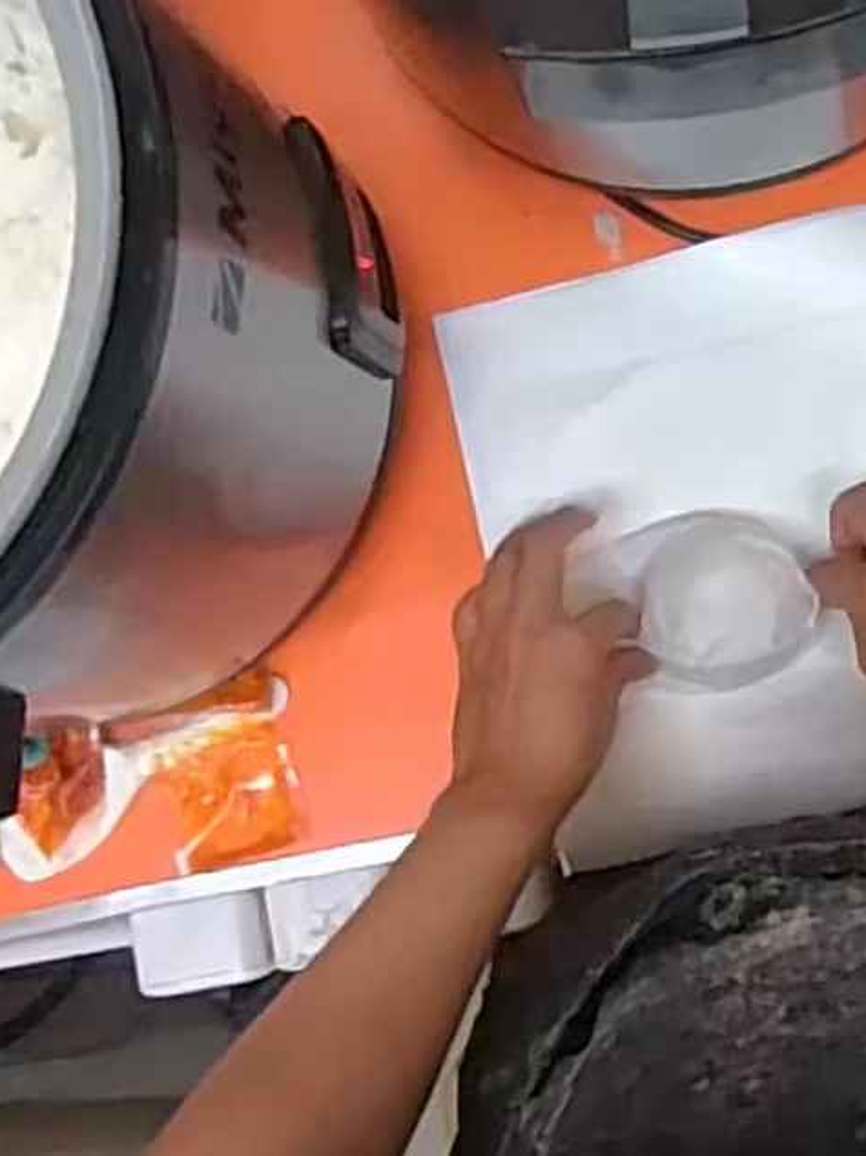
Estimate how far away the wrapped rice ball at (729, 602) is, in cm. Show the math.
Edge pixels: (638, 602), (819, 601)
Real span: about 9.3 cm
Span in pixels = sqrt((819 - 638)^2 + (602 - 601)^2) = 181 px
Focal length: about 1280 px
Distance from the camera = focal length * real span / span in pixels = 1280 * 9.3 / 181 = 65.8 cm
